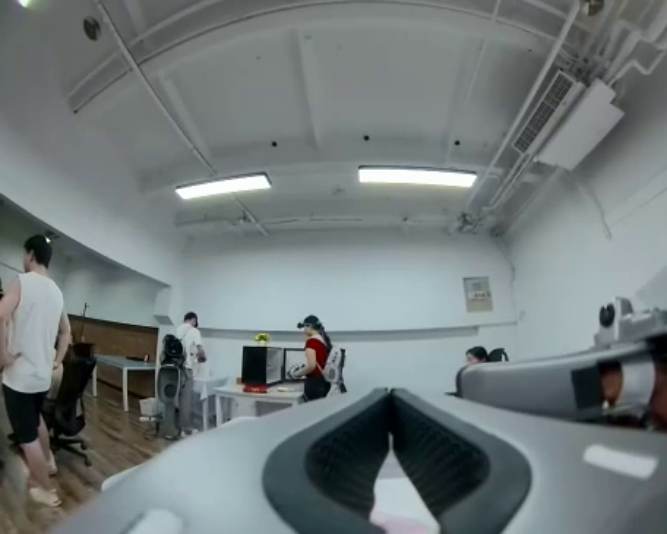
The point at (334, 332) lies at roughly 285 cm from the camera.
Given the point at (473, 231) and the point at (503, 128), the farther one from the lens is the point at (473, 231).
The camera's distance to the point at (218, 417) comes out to 193 cm.
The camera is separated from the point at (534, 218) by 208 cm.
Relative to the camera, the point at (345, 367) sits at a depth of 269 cm.
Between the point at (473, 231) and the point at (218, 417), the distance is 406 cm.
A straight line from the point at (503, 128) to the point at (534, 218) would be 127 cm long.
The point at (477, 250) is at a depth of 283 cm.
